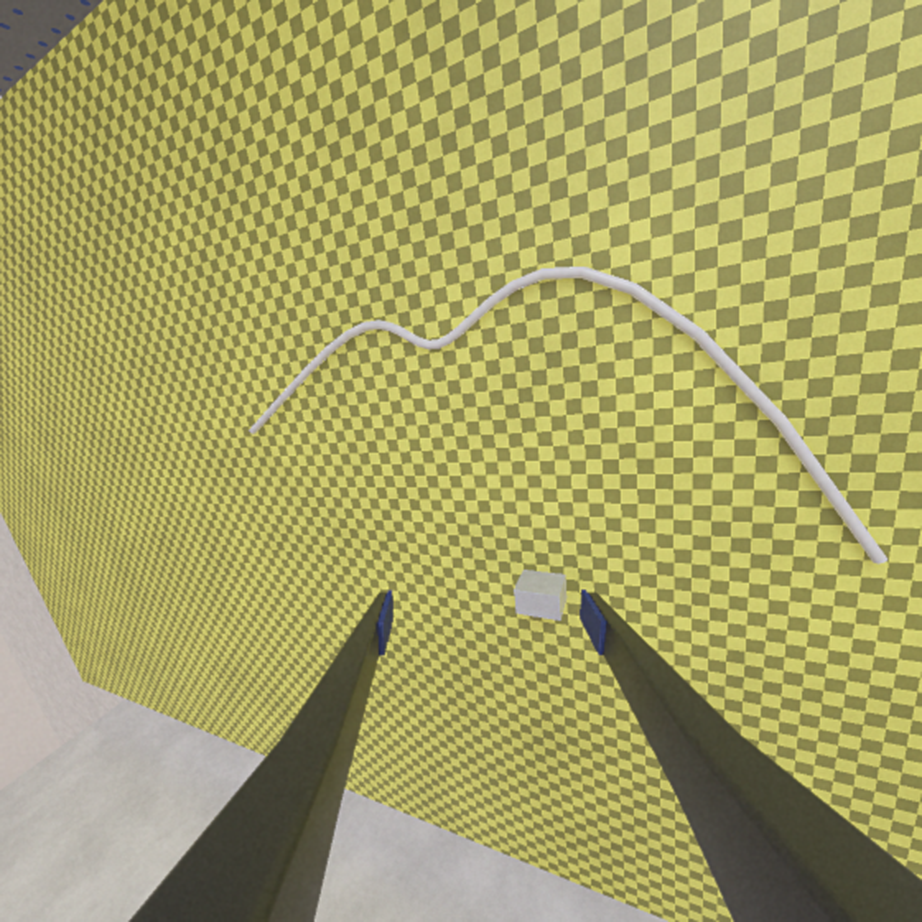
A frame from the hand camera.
Q: side-to-side offset of the spot at pixel [698, 603] from fingertips
A: right: 130 mm
Q: With a tolerance of 30 mm, is the gripper pointed at the block? (yes/no)
A: no
Q: How do I reposition the tool tip sideways and up or down so it's aimed at the spot at pixel [494, 188]?
A: right: 12 mm, then up: 161 mm
Q: In the end effector's frame, where vertically is the spot at pixel [252, 657] compared with the gripper's line of pointing?
A: down: 237 mm
Q: How big is the sideways gap from the hand to the spot at pixel [252, 657], and which way?
A: left: 233 mm
Q: How far to go forward till I'm level with the block?
A: roughly 112 mm
